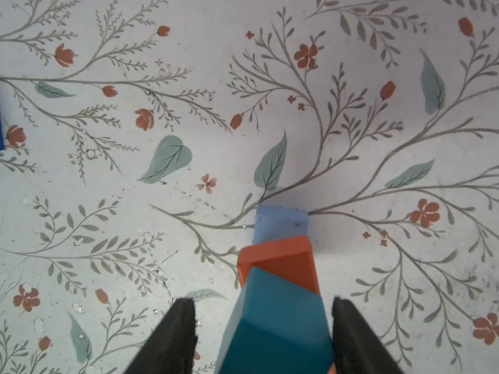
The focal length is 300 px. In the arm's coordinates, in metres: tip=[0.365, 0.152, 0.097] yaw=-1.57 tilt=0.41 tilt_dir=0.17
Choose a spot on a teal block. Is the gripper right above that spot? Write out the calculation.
Teal block: pixel (274, 349)
Spot straight below the gripper: (260, 317)
Offset right in the picture ≈ 0.005 m
Offset up in the picture ≈ -0.004 m
Picture right, in the arm's axes = (cos(yaw), sin(yaw)) = (cos(-1.57), sin(-1.57)) = (0.001, -1.000)
Picture up, in the arm's axes = (-sin(yaw), cos(yaw)) = (1.000, 0.001)
Move = offset right * picture right + offset up * picture up = 0.005 * (0.001, -1.000) + (-0.004) * (1.000, 0.001) = (-0.004, -0.005) m
Target = tip + move = (0.365, 0.152) + (-0.004, -0.005) = (0.361, 0.147) m
Distance to move = sqrt((-0.004)^2 + (-0.005)^2) = 0.006 m
Lined up (within 0.02 m)? 0.006 < 0.02, so yes
